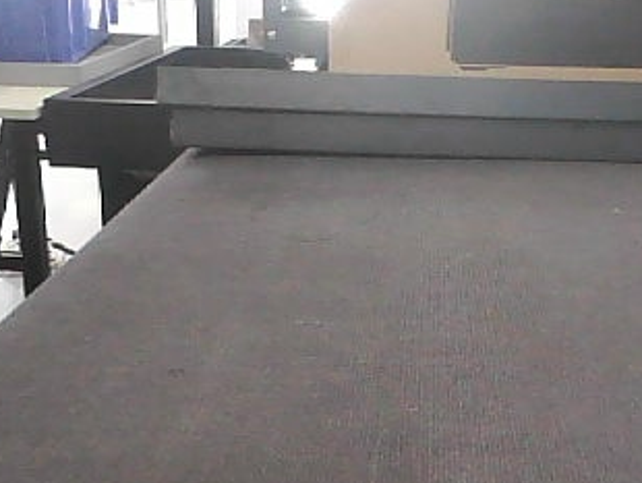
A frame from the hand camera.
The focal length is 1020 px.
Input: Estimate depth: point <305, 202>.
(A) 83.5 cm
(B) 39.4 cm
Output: (A)
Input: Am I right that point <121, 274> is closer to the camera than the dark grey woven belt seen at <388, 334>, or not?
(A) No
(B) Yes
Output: (A)
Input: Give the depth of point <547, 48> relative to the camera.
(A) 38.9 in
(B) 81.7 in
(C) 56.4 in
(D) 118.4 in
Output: (A)
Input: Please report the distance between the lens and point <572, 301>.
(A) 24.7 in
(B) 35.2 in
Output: (A)
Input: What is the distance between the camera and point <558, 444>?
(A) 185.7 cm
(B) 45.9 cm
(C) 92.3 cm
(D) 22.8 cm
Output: (B)
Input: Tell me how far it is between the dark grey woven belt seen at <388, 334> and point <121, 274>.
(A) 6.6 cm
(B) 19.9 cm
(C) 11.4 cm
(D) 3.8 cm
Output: (B)
